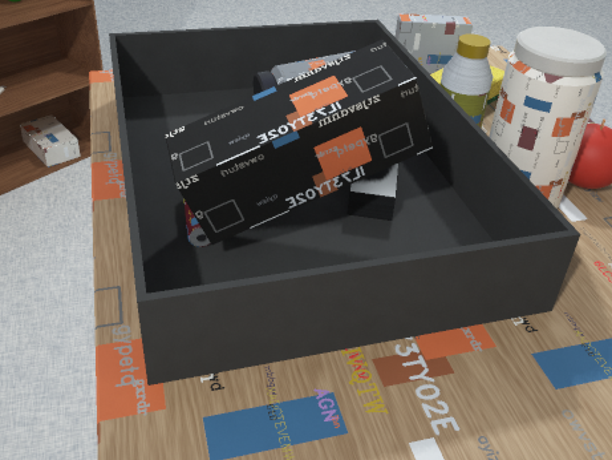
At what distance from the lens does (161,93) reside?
2.428ft

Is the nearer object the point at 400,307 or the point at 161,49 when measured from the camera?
the point at 400,307

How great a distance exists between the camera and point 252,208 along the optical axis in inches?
19.82

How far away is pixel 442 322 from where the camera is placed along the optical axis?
1.583 feet

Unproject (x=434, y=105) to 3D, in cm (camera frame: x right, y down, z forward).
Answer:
(12.4, -12.0, 64.0)

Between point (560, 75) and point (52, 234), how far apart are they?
137.3 cm

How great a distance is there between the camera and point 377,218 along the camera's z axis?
1.914ft

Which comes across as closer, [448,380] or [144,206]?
[448,380]

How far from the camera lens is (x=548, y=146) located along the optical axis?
1.803ft

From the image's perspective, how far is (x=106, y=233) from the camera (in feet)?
1.820

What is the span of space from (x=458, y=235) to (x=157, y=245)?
0.826 feet

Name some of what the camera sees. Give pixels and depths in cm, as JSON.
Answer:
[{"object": "jar", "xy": [547, 104], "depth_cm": 52.7}, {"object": "box", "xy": [299, 141], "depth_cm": 47.6}]

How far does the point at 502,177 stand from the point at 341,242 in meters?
0.141

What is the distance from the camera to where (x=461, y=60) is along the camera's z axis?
632mm

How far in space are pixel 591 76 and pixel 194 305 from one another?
35.5 centimetres

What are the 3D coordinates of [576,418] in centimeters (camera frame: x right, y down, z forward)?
(17.4, 12.1, 43.6)

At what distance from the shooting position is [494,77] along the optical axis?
0.761 m

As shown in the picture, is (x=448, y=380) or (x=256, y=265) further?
(x=256, y=265)
